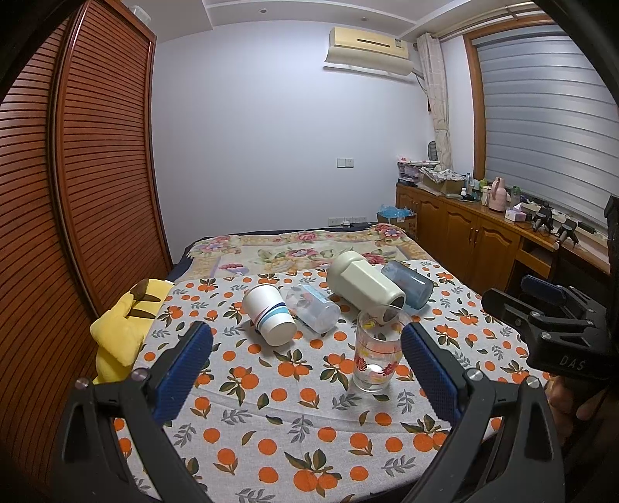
Give me the range from the camera to the point at 213,218. Answer in meters. -> 2.20 meters.
Give me the range from the camera to the point at 320,442. Answer in meters. -> 0.21 meters.
Give me the range from the camera to the point at 203,410. Answer in meters. -> 0.23 meters.
Give me the range from the camera to the point at 308,181. Answer in meters. -> 2.24 meters.
Give me the range from the camera to the point at 297,359. Answer in meters. -> 0.32 meters.
Give me the range from the camera to the point at 482,280. Answer in meters. -> 1.34 meters.
What's the z-distance of the point at 382,181 from the camera? Answer in meters. -> 2.37 meters.
If you measured straight from the point at 382,181 to the point at 308,181 with a ruler, what would you get? Answer in meters. -> 0.80 meters.
